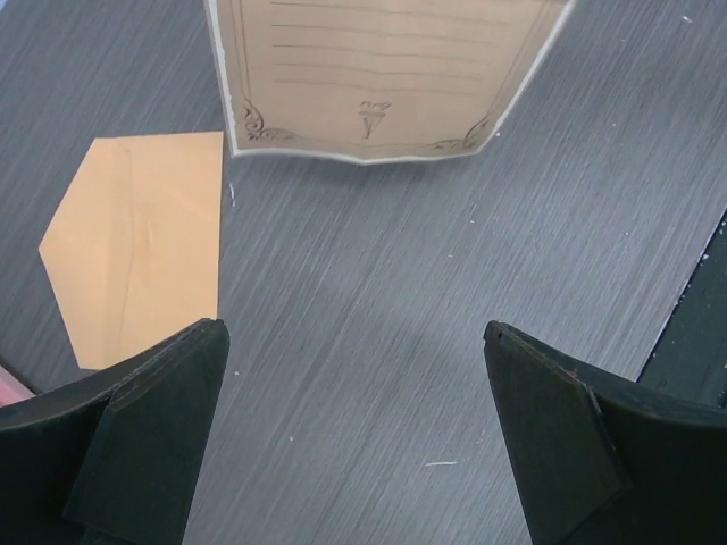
From the camera's viewpoint, the closer of the spot at pixel column 590, row 474 and the spot at pixel column 551, row 333 is the spot at pixel column 590, row 474.
From the camera's viewpoint, the closer of the spot at pixel column 551, row 439 and the spot at pixel column 627, row 319 is the spot at pixel column 551, row 439.
From the camera's viewpoint, the closer of the spot at pixel column 383, row 25 and the spot at pixel column 280, row 399 is the spot at pixel column 383, row 25.
The camera sees the spot at pixel column 148, row 304 at a depth of 40.1 cm.
The actual distance between the spot at pixel column 383, row 25 and the spot at pixel column 627, row 319 is close to 28.7 cm.
The actual distance between the spot at pixel column 148, row 304 and the spot at pixel column 551, row 439 is close to 38.4 cm.
The distance separating the spot at pixel column 280, row 399 and the spot at pixel column 590, row 474 is roughly 32.4 cm.
